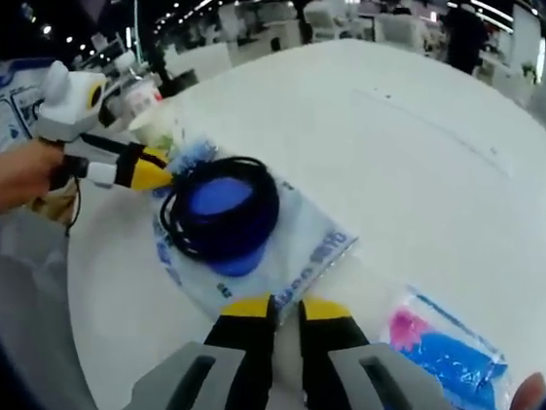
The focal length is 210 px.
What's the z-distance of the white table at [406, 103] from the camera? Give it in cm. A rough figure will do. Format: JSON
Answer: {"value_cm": 26}
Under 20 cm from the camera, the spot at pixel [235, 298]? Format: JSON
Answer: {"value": true}
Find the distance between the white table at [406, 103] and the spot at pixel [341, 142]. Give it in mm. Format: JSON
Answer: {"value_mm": 172}
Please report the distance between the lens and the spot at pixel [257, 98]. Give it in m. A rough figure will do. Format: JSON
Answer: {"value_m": 0.34}
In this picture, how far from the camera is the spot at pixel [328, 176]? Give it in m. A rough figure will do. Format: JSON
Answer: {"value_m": 0.19}
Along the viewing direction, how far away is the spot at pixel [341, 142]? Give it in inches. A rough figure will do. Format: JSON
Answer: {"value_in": 9}
